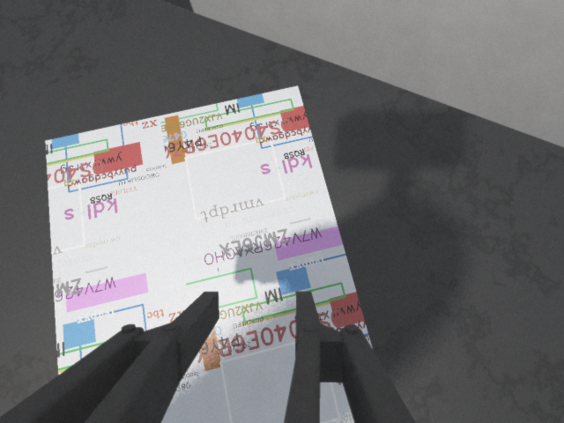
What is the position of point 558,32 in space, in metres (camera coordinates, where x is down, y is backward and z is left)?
(-0.260, -0.410, -0.401)

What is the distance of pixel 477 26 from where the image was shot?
1.479 ft

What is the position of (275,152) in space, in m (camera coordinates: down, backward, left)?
(-0.047, -0.229, 0.006)

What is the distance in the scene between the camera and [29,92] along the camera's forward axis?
0.25m

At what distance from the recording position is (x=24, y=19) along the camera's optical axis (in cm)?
26.6

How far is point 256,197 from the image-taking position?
22.1 cm

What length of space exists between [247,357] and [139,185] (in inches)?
5.93

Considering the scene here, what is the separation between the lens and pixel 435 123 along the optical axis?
0.758 feet

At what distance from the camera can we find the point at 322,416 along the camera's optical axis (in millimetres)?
187

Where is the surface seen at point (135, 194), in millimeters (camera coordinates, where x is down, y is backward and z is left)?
(-13, -225, 113)

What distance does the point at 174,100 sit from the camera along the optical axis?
0.24 metres

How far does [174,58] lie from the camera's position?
25.2 cm

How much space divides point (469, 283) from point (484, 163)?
0.310ft

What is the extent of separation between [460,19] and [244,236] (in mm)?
508

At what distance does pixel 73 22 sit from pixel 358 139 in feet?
0.90

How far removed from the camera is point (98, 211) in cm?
22.3
